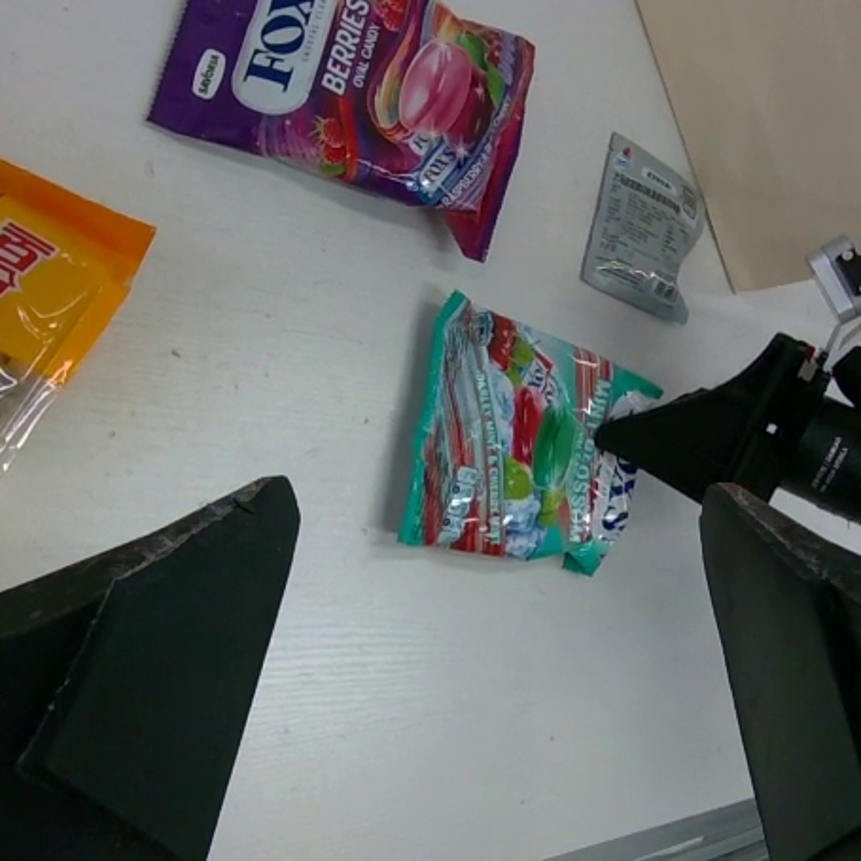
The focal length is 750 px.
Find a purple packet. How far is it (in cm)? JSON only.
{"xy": [315, 61], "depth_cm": 34.3}
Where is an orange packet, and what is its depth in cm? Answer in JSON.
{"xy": [33, 263], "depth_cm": 24.2}
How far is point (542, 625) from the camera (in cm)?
43.6
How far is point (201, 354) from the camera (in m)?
0.33
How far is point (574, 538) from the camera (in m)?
0.43
